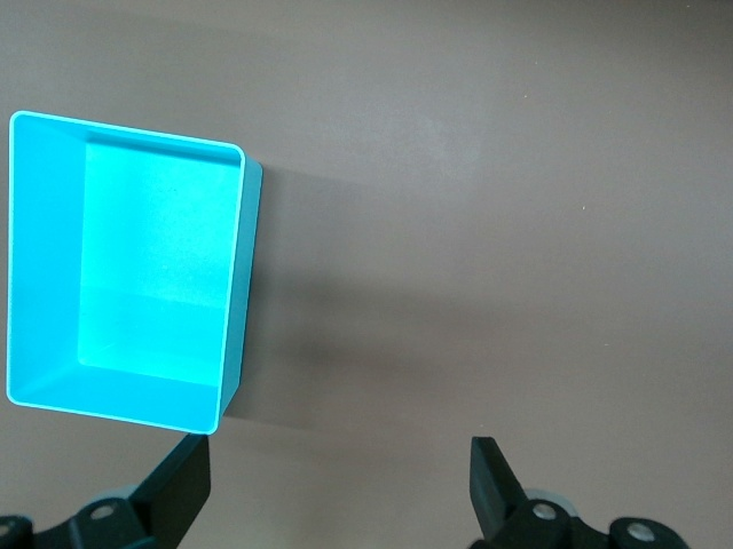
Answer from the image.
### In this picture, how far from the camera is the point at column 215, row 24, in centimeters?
Close to 50.8 cm.

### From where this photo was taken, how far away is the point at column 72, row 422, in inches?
It's 24.0 in away.

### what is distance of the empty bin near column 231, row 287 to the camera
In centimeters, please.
Estimated at 47.0 cm.

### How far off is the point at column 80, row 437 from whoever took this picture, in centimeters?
Roughly 61.3 cm.

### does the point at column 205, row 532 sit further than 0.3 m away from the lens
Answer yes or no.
Yes

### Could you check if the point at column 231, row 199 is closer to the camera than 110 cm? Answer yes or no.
Yes

